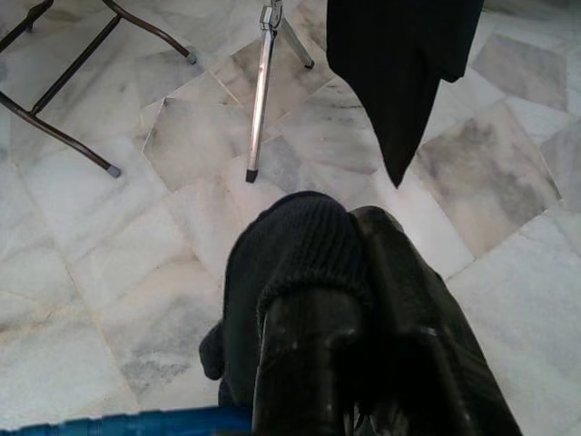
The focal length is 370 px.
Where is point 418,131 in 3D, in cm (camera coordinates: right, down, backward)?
(22.9, -14.4, -65.7)

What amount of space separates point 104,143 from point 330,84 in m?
0.670

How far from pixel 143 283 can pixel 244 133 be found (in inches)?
18.57

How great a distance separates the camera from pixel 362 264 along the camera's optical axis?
6.5cm

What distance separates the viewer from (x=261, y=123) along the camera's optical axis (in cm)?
88.3

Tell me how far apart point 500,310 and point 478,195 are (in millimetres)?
283

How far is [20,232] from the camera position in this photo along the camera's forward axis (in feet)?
2.948

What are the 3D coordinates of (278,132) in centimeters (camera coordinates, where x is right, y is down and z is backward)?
(-3.4, -22.1, -102.1)

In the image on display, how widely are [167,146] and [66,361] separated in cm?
56.1

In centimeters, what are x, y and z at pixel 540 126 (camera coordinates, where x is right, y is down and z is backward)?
(69.3, -23.6, -101.6)

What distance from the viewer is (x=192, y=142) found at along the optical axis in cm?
100.9

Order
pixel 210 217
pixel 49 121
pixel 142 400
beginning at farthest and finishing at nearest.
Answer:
1. pixel 49 121
2. pixel 210 217
3. pixel 142 400

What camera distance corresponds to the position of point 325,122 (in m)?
1.036

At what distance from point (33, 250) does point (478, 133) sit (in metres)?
1.180

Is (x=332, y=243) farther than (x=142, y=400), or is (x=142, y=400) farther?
(x=142, y=400)

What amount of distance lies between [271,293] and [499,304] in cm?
87.0

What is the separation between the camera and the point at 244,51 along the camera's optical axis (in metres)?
1.192

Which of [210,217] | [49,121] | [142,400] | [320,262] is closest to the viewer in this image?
[320,262]

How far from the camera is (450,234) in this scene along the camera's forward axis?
862mm

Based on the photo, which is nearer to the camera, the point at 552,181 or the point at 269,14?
the point at 269,14

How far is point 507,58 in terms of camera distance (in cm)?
115.7

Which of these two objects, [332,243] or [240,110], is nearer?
[332,243]

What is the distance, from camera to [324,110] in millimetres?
1058
